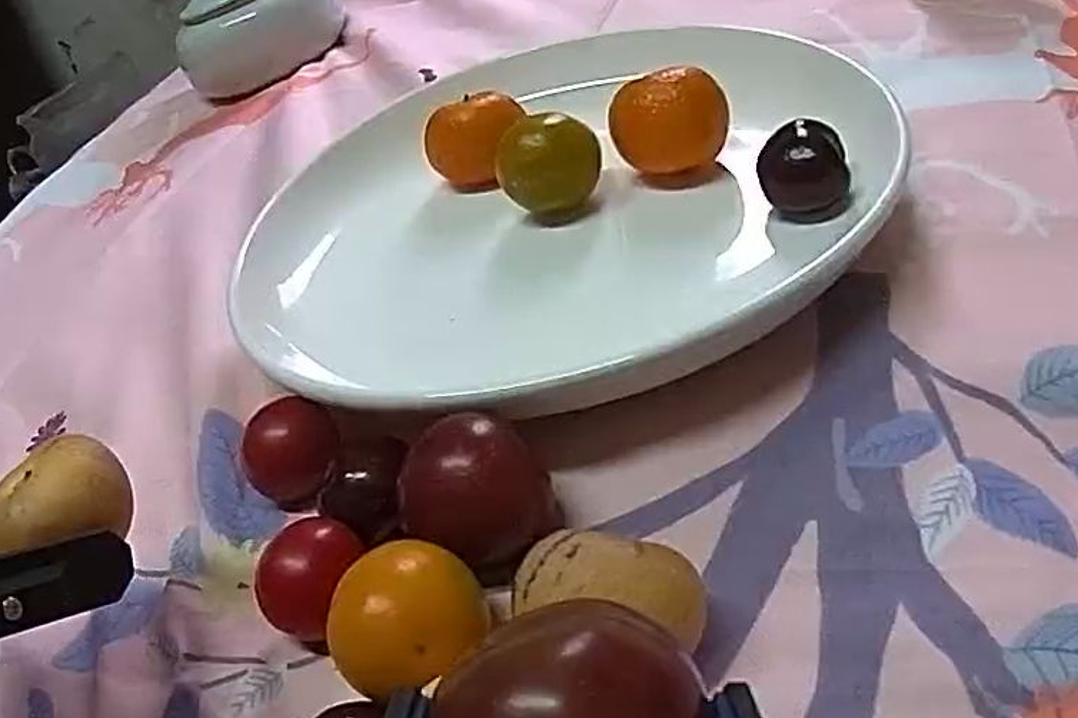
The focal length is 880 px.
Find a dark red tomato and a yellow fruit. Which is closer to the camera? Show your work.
Dark red tomato: at (298, 577), depth ≈ 21.6 cm
Yellow fruit: at (584, 564), depth ≈ 17.6 cm
Depths: 17.6 < 21.6
Closer: yellow fruit
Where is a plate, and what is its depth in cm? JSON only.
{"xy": [376, 286], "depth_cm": 32.7}
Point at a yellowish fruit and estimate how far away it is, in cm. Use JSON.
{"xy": [67, 487], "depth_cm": 19.5}
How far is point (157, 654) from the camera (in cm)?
23.7
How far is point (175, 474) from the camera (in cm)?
29.5
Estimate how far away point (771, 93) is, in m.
0.335
